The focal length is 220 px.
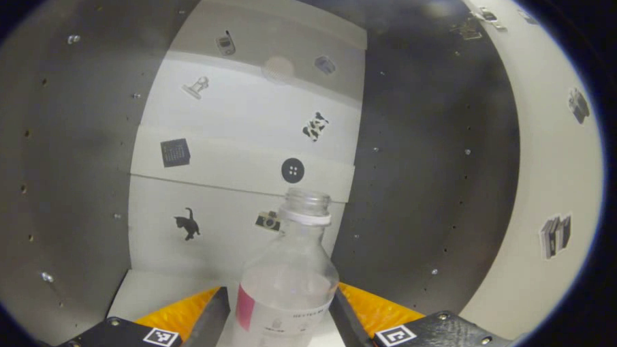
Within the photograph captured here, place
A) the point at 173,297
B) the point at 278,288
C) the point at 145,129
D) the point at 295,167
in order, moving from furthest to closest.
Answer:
the point at 295,167, the point at 145,129, the point at 173,297, the point at 278,288

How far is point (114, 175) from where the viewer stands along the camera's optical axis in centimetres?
17.1

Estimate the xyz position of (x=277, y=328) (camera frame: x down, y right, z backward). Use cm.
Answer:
(10.0, -1.4, -9.4)

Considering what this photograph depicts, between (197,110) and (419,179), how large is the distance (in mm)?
322

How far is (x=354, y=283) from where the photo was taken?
1.040 ft

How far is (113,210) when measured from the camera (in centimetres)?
17.4

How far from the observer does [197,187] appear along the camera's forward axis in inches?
10.78

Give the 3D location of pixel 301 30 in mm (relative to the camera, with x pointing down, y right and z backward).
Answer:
(-316, -2, -339)

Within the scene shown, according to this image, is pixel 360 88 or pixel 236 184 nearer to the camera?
pixel 236 184

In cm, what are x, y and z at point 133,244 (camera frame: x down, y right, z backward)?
(12.0, -25.5, -22.9)

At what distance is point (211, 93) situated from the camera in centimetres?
27.5

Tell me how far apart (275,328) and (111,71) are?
0.830 ft

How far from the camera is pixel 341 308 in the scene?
0.110 m

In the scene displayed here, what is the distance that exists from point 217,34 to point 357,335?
43.8cm

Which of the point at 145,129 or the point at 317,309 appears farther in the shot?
the point at 145,129

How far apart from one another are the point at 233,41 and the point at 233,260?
0.407m

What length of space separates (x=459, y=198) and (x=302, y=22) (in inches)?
17.03

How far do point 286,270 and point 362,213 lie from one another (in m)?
0.265

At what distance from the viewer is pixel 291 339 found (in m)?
0.097

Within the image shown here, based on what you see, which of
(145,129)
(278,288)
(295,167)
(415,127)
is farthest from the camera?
(295,167)

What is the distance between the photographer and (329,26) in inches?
14.56

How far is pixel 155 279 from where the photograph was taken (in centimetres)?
21.9

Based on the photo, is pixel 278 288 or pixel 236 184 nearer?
pixel 278 288
